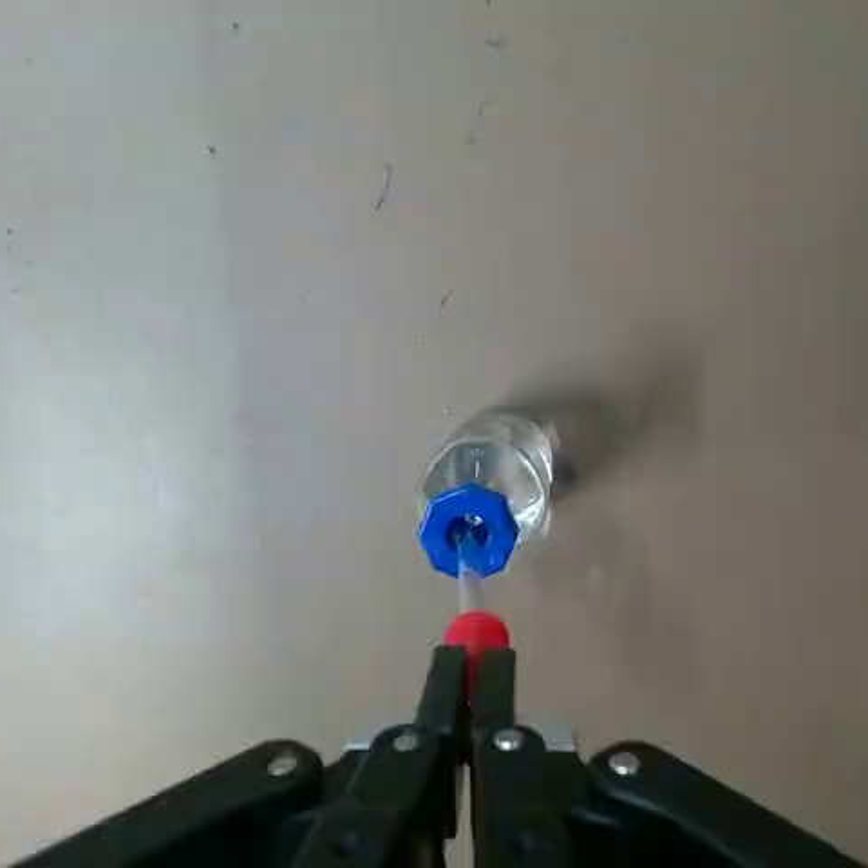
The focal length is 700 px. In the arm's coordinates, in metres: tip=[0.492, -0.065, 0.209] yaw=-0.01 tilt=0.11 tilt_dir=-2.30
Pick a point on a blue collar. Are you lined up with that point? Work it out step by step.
Blue collar: pixel (465, 528)
Where the gripper would land: (513, 532)
Gap right in the image ≈ -0.019 m
Gap up in the image ≈ -0.001 m
Image right, in the arm's axes = (cos(yaw), sin(yaw)) = (cos(-0.01), sin(-0.01)) = (1.000, -0.010)
Image up, in the arm's axes = (-sin(yaw), cos(yaw)) = (0.010, 1.000)
Move = gap right * image right + gap up * image up = -0.019 * (1.000, -0.010) + (-0.001) * (0.010, 1.000) = (-0.019, -0.001) m
Target = tip + move = (0.492, -0.065) + (-0.019, -0.001) = (0.473, -0.066) m
Distance to move = sqrt((-0.019)^2 + (-0.001)^2) = 0.019 m
Lined up (within 0.02 m)? 0.019 < 0.02, so yes
